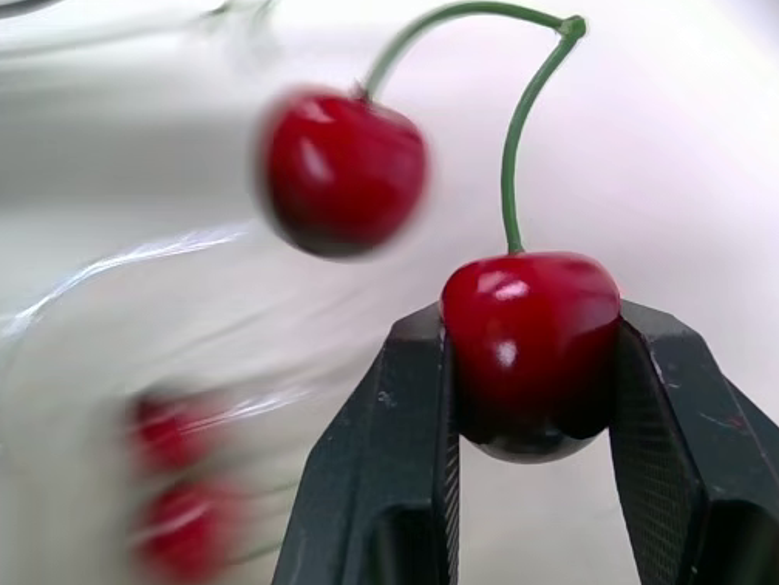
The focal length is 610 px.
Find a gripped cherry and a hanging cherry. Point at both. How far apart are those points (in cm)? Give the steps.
Gripped cherry: pixel (530, 345), depth ~ 7.9 cm
Hanging cherry: pixel (343, 171), depth ~ 9.7 cm
Offset across the image ~ 3.8 cm
Depth offset = 9.7 - 7.9 = 1.8 cm
Straight-line distance = sqrt(offset across the image**2 + depth offset**2) = sqrt(3.8**2 + 1.8**2) = 4.2 cm
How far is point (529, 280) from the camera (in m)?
0.082
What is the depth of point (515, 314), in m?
0.080
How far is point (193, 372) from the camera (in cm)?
21.6
